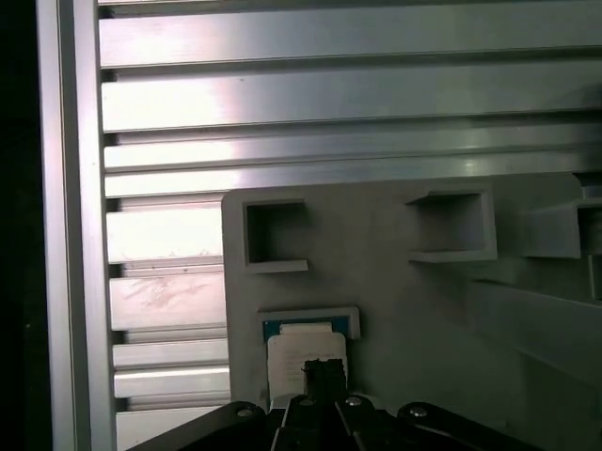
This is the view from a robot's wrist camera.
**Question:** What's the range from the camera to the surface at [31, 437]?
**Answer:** Roughly 102.2 cm.

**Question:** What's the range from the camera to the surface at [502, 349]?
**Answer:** Roughly 22.0 cm.

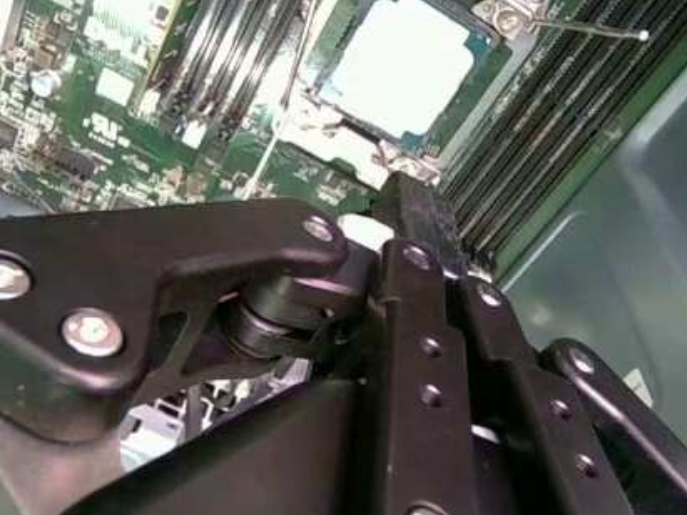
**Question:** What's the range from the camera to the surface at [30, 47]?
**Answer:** Roughly 26.5 cm.

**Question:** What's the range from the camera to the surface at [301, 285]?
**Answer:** Roughly 10.8 cm.

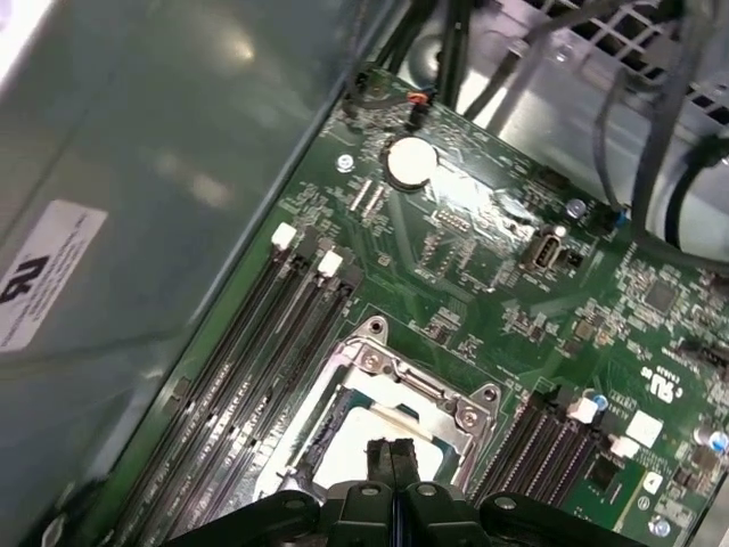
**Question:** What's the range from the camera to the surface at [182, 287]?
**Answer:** Roughly 15.1 cm.

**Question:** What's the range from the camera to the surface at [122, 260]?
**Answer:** Roughly 10.1 cm.

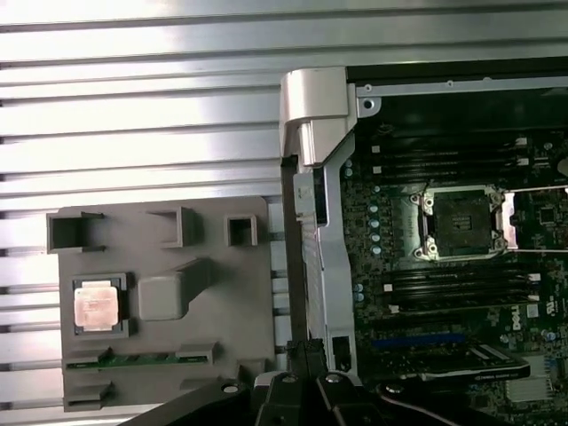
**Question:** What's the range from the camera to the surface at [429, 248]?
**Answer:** Roughly 35.4 cm.

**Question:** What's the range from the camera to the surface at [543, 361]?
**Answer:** Roughly 35.1 cm.

